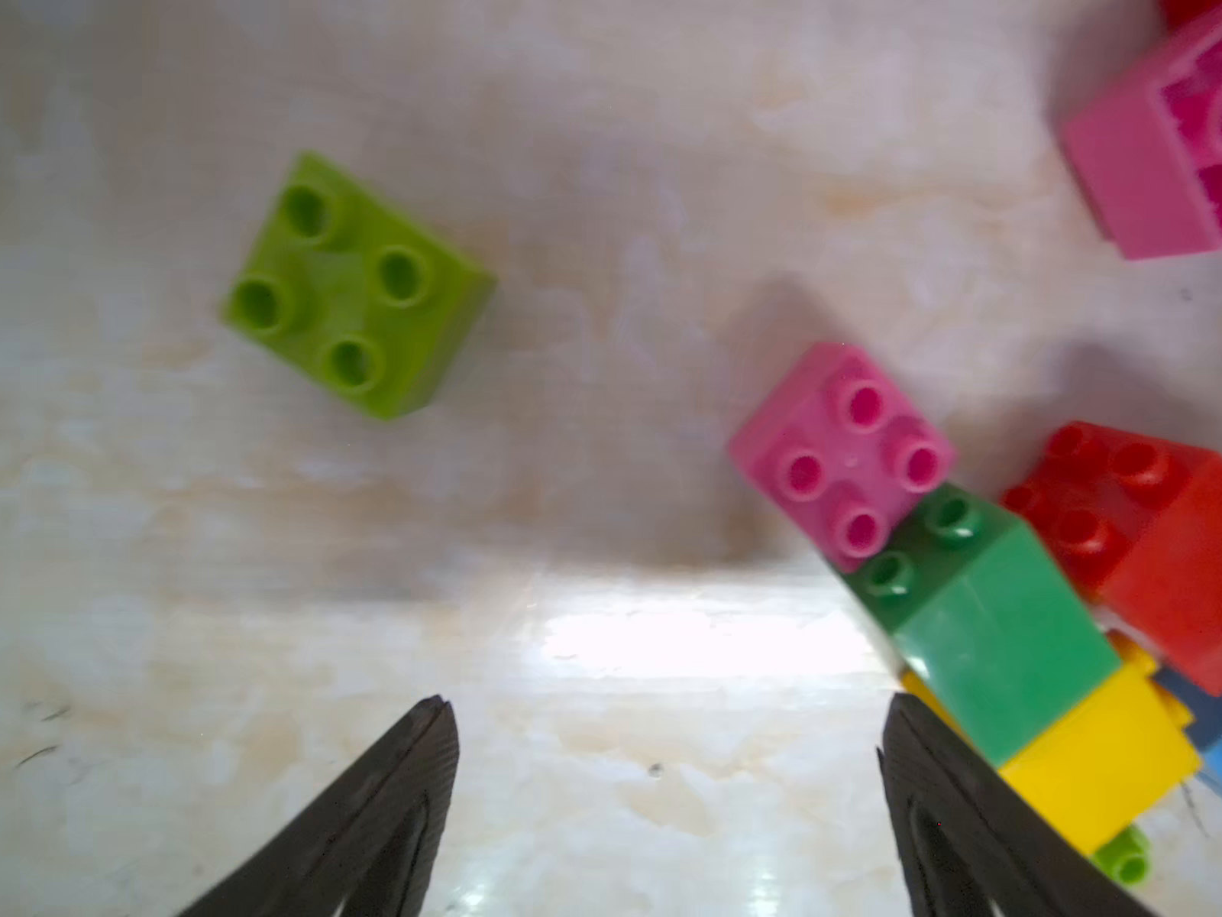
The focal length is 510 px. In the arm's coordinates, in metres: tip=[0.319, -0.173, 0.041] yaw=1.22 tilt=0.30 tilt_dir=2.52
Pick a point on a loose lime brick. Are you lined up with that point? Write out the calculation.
Loose lime brick: pixel (354, 286)
Where the gripper would land: (650, 636)
Error right in the image ≈ -0.051 m
Error up in the image ≈ 0.074 m
Image right, in the arm's axes = (cos(yaw), sin(yaw)) = (cos(1.22), sin(1.22)) = (0.344, 0.939)
Image up, in the arm's axes = (-sin(yaw), cos(yaw)) = (-0.939, 0.344)
Move = error right × image right + error up × image up = -0.051 × (0.344, 0.939) + 0.074 × (-0.939, 0.344) = (-0.087, -0.022) m
Goal = tip + move = (0.319, -0.173) + (-0.087, -0.022) = (0.232, -0.195) m
Distance to move = √((-0.087)² + (-0.022)²) = 0.090 m
Lined up (within 0.02 m)? 0.090 ≥ 0.02, so no
